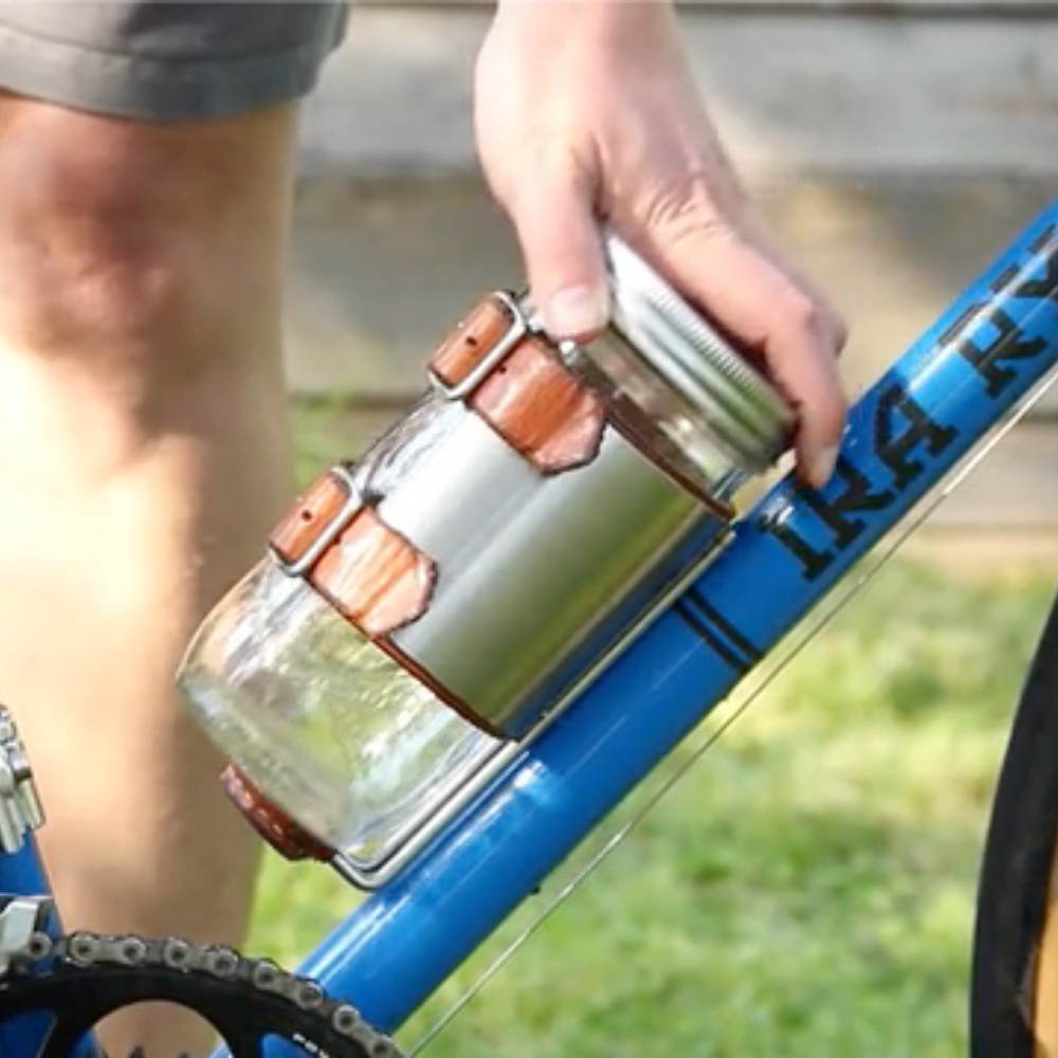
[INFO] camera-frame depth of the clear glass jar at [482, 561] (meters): 1.236
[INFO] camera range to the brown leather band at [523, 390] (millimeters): 1233
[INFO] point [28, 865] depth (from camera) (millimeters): 1299
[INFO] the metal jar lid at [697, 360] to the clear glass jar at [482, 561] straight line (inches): 3.4
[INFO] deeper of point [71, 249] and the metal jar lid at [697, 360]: point [71, 249]
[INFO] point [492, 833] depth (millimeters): 1284
